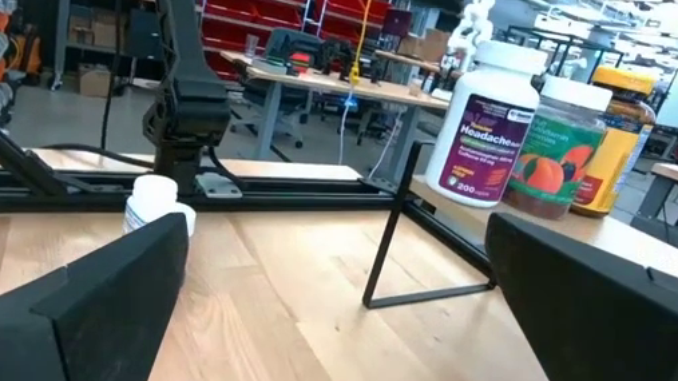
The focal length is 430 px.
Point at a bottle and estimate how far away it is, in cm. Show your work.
Location: (630, 116)
Opposite edges: (605, 214), (628, 71)
Span in pixels = √((628 - 605)² + (214 - 71)²) = 145 px
Physical span ≈ 13.2 cm
Distance = focal length × physical span / span in pixels = 430 × 13.2 / 145 = 39.1 cm
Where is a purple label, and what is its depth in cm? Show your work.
Location: (496, 120)
Opposite edges: (467, 197), (502, 103)
Span in pixels = √((502 - 467)² + (197 - 103)²) = 100 px
Physical span ≈ 7.9 cm
Distance = focal length × physical span / span in pixels = 430 × 7.9 / 100 = 34.0 cm
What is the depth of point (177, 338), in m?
0.340
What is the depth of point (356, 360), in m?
0.363
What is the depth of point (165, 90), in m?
0.502
